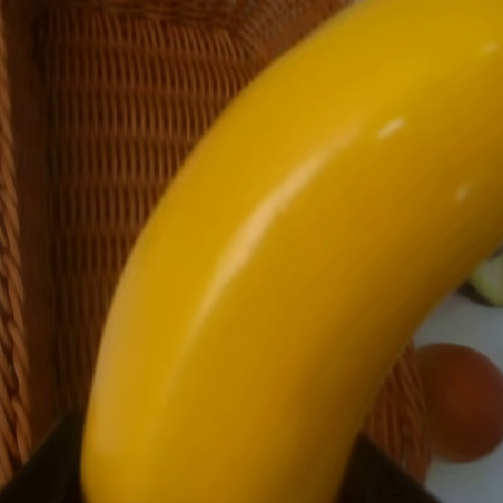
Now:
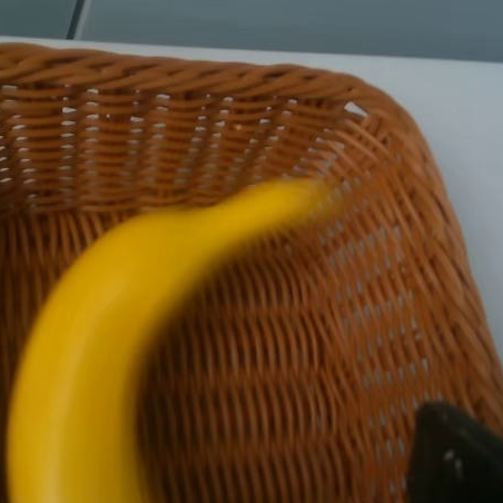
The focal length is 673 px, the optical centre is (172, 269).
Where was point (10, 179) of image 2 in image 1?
out of view
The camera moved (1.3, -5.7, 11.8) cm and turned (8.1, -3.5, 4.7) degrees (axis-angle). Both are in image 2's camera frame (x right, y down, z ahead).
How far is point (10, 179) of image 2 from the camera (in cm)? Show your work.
Same point in image 1: out of view, so can't triangulate
Depth ≈ 23.1 cm
